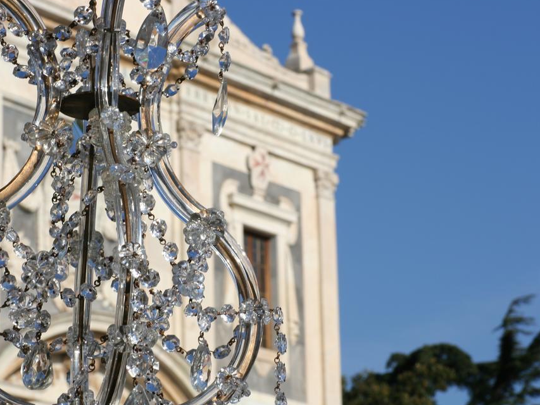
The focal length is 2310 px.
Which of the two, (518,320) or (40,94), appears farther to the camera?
(518,320)

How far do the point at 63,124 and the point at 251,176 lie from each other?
17621mm

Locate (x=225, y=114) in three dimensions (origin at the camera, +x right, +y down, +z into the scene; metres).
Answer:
(-0.16, -0.32, 8.28)

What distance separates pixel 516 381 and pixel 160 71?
3878cm

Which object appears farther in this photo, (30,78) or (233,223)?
(233,223)

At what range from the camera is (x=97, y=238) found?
7.28 metres

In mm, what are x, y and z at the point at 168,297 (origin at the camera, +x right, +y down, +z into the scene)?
(-308, 290, 7019)

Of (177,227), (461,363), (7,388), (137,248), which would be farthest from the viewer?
(461,363)

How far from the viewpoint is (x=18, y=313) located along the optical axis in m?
7.19

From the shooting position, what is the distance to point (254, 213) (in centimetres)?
2472

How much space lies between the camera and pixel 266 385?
2381 centimetres

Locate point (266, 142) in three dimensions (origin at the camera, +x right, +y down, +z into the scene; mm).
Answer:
(-42, -668, 25470)

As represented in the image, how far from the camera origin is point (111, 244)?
21498mm

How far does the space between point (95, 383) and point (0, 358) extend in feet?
5.39

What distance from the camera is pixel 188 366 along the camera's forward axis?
862 inches

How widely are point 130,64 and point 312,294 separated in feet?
12.4

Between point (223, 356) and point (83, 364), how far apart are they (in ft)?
1.52

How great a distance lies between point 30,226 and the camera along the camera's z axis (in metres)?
21.0

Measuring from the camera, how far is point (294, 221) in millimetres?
25508

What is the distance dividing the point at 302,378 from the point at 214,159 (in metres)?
2.54

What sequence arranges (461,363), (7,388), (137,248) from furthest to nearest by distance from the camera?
1. (461,363)
2. (7,388)
3. (137,248)

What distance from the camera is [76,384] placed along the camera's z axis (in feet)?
23.2
